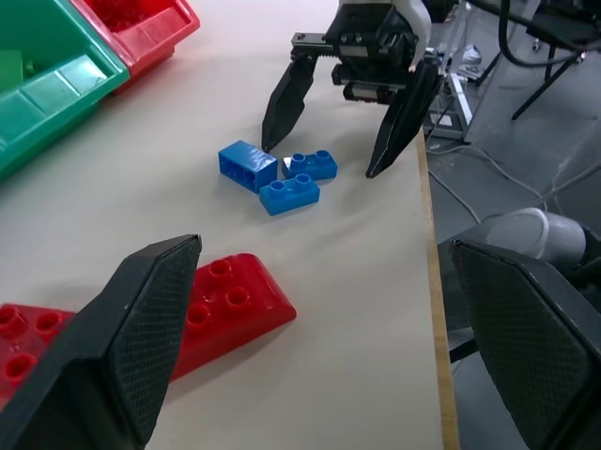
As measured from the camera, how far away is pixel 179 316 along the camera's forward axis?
0.085 m

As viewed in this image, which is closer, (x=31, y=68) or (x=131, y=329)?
(x=131, y=329)

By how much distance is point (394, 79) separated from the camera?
233 millimetres

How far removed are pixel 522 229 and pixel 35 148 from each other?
0.416 meters

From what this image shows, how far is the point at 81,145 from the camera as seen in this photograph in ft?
0.772

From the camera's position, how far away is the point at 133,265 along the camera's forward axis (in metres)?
0.074

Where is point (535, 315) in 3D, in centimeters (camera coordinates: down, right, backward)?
(1.7, 4.4, -6.8)

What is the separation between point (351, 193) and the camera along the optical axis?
216 millimetres

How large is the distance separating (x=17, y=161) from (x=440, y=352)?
0.245m

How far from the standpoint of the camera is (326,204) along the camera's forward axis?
21.0 cm

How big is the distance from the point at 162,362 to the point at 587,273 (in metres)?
0.341

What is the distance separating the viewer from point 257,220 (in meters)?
0.198

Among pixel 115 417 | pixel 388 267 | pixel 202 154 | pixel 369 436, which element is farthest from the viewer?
pixel 202 154

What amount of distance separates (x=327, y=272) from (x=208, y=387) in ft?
0.236

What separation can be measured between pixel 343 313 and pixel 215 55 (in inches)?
11.42

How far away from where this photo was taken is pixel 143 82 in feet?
0.986

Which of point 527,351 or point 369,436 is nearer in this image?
point 527,351

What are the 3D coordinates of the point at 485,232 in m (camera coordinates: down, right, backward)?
(0.007, 0.206, -0.410)

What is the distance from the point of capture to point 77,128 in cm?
24.8

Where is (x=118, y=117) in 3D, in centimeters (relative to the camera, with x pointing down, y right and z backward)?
(-7.8, -12.9, -26.2)

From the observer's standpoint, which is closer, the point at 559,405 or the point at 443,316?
the point at 559,405

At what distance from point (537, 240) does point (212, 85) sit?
333mm

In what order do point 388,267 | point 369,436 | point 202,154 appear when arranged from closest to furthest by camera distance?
1. point 369,436
2. point 388,267
3. point 202,154
